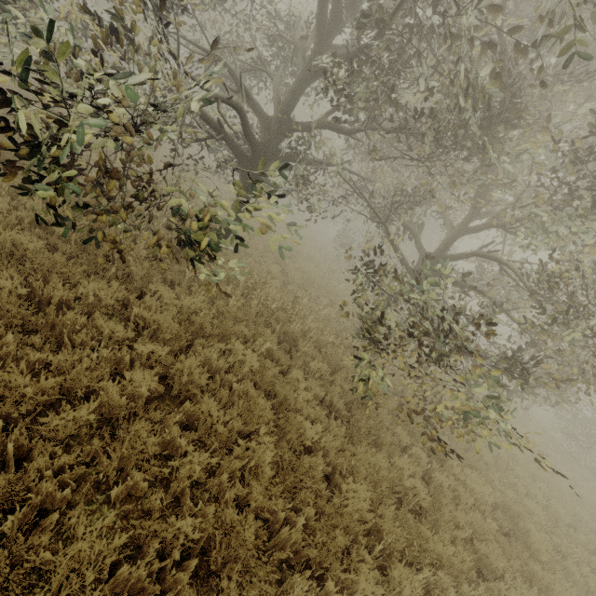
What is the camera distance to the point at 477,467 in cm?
738

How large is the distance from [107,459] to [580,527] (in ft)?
44.0

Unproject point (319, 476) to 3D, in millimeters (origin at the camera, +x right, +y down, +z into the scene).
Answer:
(324, 2637, 4406)

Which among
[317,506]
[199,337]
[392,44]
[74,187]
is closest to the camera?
[74,187]

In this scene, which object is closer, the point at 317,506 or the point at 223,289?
the point at 317,506

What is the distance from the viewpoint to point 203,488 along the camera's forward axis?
11.7 feet

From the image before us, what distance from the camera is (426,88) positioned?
5.20 meters

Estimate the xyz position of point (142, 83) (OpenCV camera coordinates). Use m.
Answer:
(-1.24, -1.72, 2.39)

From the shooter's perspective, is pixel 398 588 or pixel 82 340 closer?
pixel 398 588

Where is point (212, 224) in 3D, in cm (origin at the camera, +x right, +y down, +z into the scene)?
(-96, -82, 335)

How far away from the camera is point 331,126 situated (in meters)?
7.59

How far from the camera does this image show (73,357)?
3.66 m

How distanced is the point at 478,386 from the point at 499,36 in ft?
22.9

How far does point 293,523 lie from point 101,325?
3782 mm

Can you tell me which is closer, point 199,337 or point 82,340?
point 82,340

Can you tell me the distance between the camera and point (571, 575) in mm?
6500

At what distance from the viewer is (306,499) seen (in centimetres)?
391

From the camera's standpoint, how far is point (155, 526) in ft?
8.59

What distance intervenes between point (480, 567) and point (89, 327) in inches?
303

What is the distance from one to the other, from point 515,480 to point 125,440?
10.3m

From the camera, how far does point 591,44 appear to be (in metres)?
6.93

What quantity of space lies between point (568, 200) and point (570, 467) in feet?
50.3

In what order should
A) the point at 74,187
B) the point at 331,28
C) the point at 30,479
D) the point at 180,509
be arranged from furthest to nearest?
1. the point at 331,28
2. the point at 180,509
3. the point at 74,187
4. the point at 30,479
